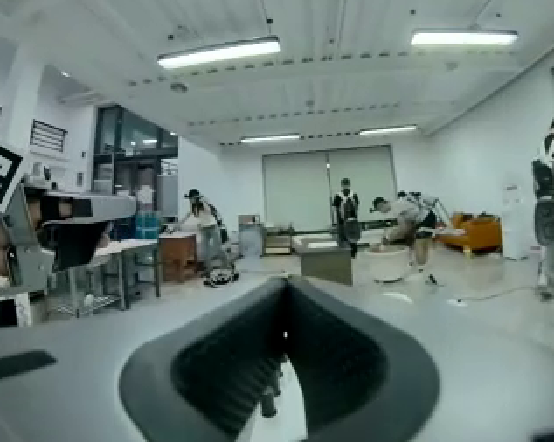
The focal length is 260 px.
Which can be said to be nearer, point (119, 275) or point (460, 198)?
point (119, 275)

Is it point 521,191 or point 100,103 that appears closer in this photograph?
point 521,191

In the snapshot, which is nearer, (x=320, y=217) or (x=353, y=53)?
(x=353, y=53)

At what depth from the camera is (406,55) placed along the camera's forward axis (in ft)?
8.190

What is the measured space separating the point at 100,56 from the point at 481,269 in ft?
17.938

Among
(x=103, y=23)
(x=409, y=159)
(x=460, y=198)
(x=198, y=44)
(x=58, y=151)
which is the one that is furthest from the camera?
(x=58, y=151)

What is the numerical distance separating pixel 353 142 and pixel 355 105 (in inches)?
86.73

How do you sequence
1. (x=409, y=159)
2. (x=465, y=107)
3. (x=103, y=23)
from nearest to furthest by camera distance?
(x=103, y=23), (x=465, y=107), (x=409, y=159)

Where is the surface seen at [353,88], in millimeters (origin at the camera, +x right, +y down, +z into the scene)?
(1174, -1950, 3501)

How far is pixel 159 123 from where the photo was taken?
14.780ft

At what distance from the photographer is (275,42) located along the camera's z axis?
6.124 feet

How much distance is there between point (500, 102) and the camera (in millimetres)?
3042

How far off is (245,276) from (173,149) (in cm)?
501.2

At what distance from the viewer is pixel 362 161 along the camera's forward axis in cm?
656.3

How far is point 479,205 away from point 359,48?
147.71 inches

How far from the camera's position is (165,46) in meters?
2.222

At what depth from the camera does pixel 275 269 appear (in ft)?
16.559

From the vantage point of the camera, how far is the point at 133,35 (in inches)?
73.35

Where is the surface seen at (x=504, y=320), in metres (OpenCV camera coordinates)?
(1.857, 0.953, 1.835)

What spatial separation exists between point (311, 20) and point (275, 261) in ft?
15.414

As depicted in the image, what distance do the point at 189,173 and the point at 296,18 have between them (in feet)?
19.402

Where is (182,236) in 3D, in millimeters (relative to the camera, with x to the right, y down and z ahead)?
(-1588, 304, 4438)

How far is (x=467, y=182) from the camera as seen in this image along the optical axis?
4.454 meters
